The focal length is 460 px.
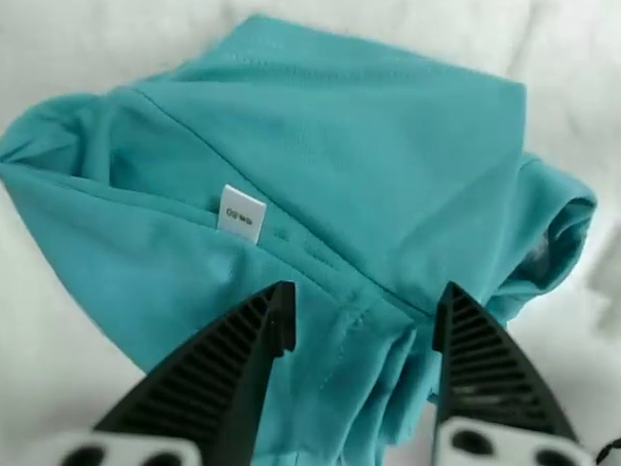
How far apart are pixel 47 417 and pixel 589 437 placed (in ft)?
0.914

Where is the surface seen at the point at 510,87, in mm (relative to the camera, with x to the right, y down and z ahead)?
(71, -51, 164)

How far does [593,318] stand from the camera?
0.217 m

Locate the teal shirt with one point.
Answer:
[327, 139]

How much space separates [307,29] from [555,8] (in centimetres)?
9.2

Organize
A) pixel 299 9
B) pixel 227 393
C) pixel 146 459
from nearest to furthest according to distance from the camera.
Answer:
pixel 146 459 → pixel 227 393 → pixel 299 9

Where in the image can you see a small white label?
[240, 212]

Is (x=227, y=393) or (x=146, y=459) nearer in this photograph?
(x=146, y=459)

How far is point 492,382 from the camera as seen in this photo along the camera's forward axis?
9.0 centimetres

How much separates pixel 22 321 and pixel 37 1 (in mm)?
136

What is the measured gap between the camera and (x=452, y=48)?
0.175 m

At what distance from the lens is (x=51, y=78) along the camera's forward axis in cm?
17.6

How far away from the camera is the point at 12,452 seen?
0.243 meters

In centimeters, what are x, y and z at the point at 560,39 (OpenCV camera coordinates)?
(9.4, -7.3, 17.4)

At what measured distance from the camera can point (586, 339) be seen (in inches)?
8.68

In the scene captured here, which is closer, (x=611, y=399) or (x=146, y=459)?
(x=146, y=459)

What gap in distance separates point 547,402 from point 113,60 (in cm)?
17.5

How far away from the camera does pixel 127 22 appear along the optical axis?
0.557 feet

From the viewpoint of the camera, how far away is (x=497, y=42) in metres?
0.175
